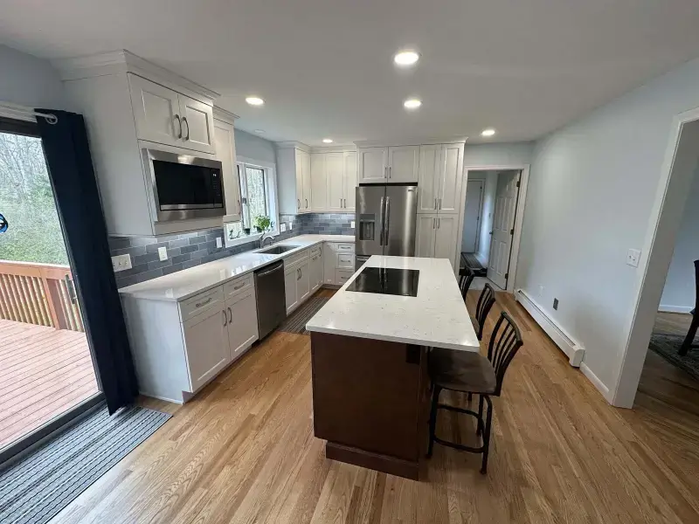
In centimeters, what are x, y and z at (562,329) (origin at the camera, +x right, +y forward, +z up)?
(229, 306, -73)

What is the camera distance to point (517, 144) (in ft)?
14.3

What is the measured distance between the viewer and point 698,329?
356 cm

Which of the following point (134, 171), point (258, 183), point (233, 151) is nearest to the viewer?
point (134, 171)

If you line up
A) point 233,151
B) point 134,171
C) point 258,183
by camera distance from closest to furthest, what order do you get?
point 134,171, point 233,151, point 258,183

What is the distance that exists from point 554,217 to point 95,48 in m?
4.41

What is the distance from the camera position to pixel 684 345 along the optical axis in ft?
9.48

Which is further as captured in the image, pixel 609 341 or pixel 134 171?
pixel 609 341

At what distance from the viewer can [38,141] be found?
1.79 meters

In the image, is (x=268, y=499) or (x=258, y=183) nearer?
(x=268, y=499)

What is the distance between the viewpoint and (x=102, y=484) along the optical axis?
1.60 meters

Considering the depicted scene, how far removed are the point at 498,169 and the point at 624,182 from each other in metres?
2.35

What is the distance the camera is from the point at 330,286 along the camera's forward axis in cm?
499

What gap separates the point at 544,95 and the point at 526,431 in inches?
103

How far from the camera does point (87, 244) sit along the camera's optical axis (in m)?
1.85

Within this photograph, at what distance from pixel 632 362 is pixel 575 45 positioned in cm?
219

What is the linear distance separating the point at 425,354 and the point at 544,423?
1.27 meters

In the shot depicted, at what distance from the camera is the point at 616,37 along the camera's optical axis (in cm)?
148

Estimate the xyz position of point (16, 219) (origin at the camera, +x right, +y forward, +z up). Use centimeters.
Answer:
(-204, 174, 26)

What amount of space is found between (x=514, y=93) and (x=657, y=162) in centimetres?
109

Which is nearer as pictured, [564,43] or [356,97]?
[564,43]

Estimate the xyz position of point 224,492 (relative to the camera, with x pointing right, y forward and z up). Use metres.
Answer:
(-0.68, 1.56, -1.27)

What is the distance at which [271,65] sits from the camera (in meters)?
1.82
